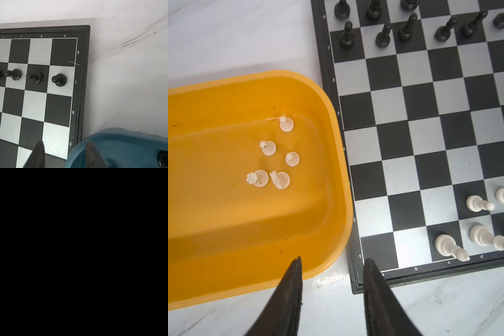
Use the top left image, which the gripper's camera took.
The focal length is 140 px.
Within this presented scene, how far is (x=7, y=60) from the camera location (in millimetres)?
197

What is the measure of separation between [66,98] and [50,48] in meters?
0.068

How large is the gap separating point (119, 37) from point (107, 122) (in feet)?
0.339

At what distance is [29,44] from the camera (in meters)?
0.190

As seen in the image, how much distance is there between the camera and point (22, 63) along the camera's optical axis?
0.192m

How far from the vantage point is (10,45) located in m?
0.197

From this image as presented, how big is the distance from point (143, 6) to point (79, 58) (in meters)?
0.102

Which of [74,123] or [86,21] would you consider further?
[86,21]

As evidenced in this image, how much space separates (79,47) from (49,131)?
10.9 cm

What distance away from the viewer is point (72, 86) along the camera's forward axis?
0.176m

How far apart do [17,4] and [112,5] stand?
16.2 centimetres

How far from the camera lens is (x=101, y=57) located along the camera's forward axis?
190 millimetres

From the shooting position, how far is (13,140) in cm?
19.1

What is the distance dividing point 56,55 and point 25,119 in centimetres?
9.3

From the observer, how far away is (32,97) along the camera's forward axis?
18.7 centimetres

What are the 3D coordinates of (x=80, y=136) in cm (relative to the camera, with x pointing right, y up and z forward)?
(-0.6, -5.8, 17.2)

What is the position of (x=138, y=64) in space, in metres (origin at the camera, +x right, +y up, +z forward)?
(0.066, 0.023, 0.181)

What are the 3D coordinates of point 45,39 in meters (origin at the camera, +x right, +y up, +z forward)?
(-0.056, 0.059, 0.186)

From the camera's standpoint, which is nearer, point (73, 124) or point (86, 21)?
point (73, 124)

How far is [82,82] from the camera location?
0.173m
